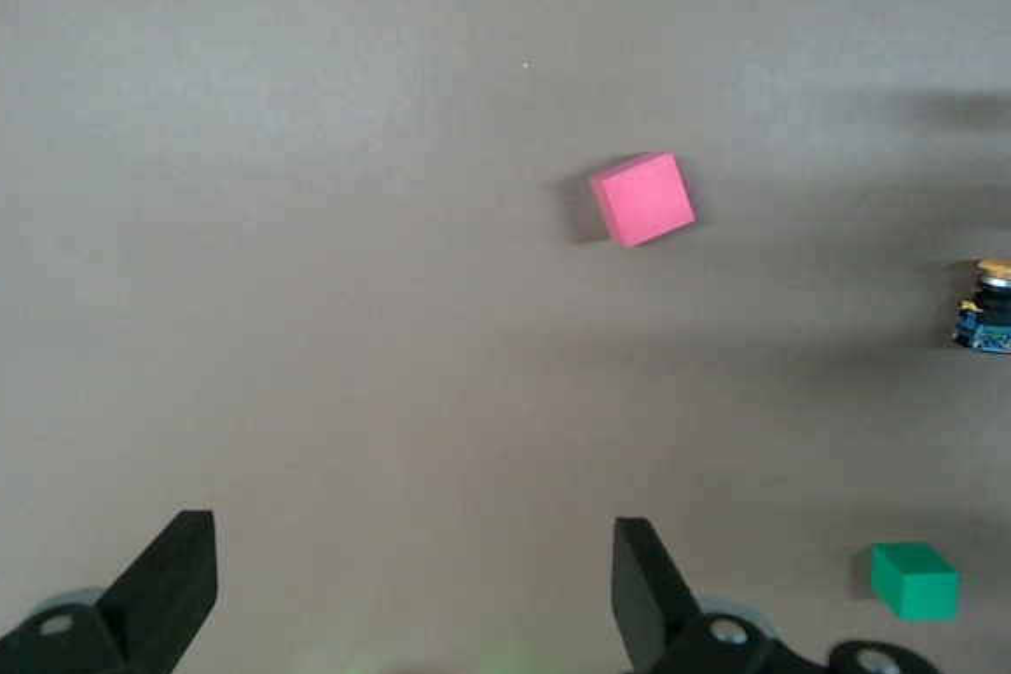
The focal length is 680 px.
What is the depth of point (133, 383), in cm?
65.0
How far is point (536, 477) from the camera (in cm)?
66.0
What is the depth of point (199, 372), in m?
0.646
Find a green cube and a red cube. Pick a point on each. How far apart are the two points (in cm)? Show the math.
Green cube: pixel (914, 582), depth ≈ 62.0 cm
Red cube: pixel (646, 201), depth ≈ 54.3 cm
Gap across the image ≈ 43.4 cm
Depth gap = 62.0 - 54.3 = 7.7 cm
Distance = sqrt(gap across the image^2 + depth gap^2) = sqrt(43.4^2 + 7.7^2) = 44.1 cm
